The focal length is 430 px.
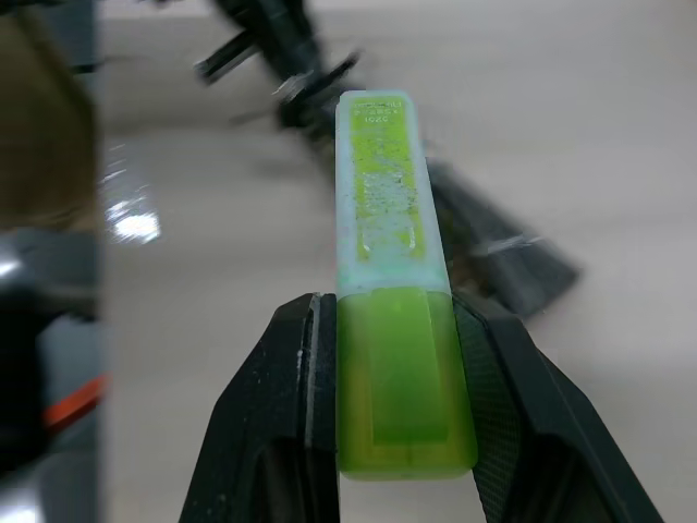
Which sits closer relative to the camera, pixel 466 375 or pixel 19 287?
pixel 466 375

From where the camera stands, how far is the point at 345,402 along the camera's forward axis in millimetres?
74

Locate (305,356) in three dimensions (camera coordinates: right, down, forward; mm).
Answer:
(-6, 16, 71)

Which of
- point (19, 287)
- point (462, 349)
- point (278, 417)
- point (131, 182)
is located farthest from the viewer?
point (19, 287)

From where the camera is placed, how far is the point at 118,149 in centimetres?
30.8

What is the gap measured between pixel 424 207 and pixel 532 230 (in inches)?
7.92

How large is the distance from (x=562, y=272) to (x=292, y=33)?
213mm

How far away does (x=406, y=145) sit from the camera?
0.383 feet

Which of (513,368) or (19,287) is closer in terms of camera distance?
(513,368)

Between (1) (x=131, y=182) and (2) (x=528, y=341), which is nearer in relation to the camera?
(2) (x=528, y=341)

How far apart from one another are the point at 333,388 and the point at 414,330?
20 mm

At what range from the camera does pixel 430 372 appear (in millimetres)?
75

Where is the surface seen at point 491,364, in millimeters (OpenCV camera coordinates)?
(25, 17, 69)

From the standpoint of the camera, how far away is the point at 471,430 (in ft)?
0.238

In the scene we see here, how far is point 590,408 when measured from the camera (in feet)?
0.204

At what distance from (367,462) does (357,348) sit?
0.019 meters

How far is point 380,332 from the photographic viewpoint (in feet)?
0.262

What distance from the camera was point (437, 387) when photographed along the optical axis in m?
0.073

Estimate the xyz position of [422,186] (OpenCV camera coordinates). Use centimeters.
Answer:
(2.1, -1.9, 10.8)

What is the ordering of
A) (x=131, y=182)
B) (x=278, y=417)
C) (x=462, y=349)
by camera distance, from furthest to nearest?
(x=131, y=182)
(x=462, y=349)
(x=278, y=417)

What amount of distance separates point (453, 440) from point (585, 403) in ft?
0.069

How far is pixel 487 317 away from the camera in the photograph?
7.7 cm
